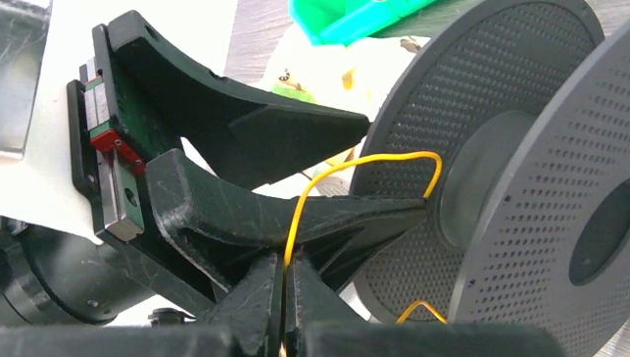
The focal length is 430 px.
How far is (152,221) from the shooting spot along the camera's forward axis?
0.125 meters

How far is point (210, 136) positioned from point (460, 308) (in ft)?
0.390

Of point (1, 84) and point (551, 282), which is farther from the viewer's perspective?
point (551, 282)

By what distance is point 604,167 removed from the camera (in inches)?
6.26

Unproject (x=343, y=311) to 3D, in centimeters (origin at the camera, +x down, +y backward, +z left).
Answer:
(2.8, -8.7, -0.6)

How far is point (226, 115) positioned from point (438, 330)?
154mm

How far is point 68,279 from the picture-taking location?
5.34 inches

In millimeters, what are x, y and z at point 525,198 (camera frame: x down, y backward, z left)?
(7, -139, -68)

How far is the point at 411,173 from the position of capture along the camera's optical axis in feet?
0.659

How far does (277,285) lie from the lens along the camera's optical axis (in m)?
0.101

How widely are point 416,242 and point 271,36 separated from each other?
543 mm

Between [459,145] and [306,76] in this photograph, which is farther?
[306,76]

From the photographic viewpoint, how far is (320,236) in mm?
149

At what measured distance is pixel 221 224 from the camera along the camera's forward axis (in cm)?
10.8

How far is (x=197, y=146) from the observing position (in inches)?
7.18

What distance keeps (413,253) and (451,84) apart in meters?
0.087

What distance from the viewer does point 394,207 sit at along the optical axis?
168mm

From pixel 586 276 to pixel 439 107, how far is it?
0.353 ft

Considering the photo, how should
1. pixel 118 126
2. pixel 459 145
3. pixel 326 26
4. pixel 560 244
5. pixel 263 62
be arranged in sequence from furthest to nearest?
pixel 263 62 → pixel 326 26 → pixel 459 145 → pixel 560 244 → pixel 118 126

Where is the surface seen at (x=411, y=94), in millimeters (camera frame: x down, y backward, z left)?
(-35, -183, -40)

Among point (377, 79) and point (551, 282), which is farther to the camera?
point (377, 79)

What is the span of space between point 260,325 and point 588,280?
0.627 ft

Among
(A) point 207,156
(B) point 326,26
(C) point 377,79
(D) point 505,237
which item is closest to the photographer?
(D) point 505,237
